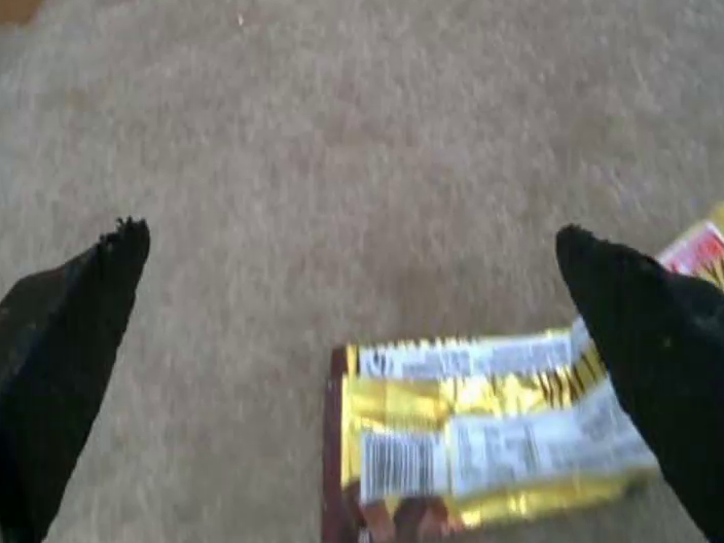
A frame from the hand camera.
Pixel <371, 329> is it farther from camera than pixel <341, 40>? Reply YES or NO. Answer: NO.
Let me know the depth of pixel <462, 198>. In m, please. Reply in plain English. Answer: Close to 0.306 m.
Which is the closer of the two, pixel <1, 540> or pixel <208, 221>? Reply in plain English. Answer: Going with pixel <1, 540>.
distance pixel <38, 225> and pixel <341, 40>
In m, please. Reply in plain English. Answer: Around 0.264 m, point to point.
